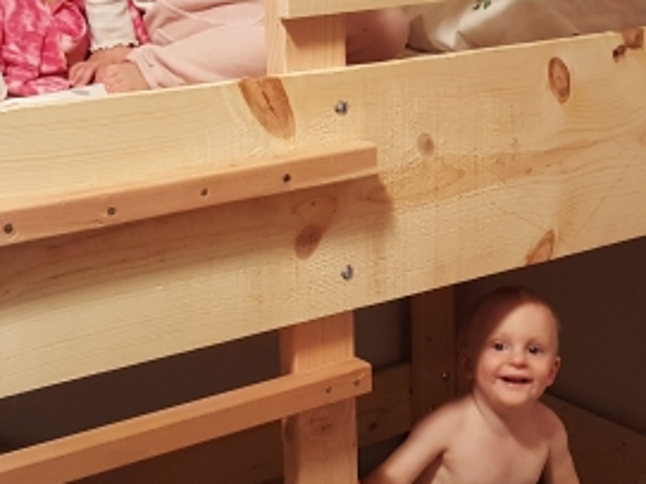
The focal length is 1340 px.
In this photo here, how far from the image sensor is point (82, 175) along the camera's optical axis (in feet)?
3.56

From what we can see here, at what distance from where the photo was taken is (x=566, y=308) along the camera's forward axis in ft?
7.10

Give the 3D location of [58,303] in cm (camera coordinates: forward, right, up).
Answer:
(110, -21, -5)

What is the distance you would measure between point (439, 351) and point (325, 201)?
1.16 metres

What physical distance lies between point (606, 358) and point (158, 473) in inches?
28.2

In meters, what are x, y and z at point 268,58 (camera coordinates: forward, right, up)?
(1.21, -0.05, 0.17)

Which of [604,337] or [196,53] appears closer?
[196,53]

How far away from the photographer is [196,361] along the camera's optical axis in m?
2.13

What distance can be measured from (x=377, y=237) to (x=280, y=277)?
0.11m

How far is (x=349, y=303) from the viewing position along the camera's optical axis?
126 cm

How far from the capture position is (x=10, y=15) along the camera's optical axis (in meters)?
1.41

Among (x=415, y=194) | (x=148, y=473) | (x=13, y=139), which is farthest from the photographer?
(x=148, y=473)

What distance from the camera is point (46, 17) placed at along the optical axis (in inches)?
56.1

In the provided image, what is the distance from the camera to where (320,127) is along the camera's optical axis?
3.95 ft

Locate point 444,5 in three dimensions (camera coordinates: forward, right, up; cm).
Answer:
(146, 13, 26)

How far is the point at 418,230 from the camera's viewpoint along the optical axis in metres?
1.30

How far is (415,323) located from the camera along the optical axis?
2.31 metres

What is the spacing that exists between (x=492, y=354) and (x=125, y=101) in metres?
0.63

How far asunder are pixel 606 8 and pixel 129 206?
0.68 metres

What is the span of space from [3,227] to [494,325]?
706mm

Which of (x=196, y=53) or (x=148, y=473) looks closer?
(x=196, y=53)

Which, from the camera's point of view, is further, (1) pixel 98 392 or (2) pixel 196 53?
(1) pixel 98 392

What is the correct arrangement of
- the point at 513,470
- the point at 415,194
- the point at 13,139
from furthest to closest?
the point at 513,470, the point at 415,194, the point at 13,139
